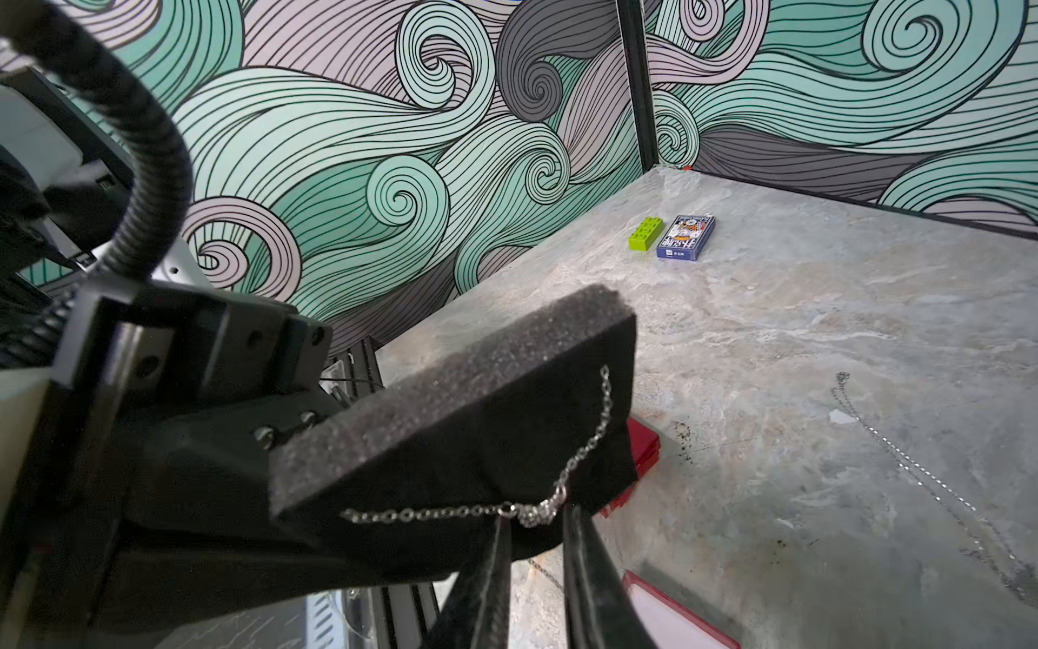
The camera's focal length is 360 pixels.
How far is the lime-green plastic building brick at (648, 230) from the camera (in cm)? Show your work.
Physical size ~ 7.4 cm
Edges: (634, 250), (658, 217)
Size in the image = sqrt((658 - 634)**2 + (250 - 217)**2) = 41 px
Depth = focal length * physical size / size in the image = 360 * 7.4 / 41 = 65.0 cm
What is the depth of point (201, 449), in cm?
9.0
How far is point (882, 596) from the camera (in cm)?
25.2
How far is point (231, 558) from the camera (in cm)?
9.3
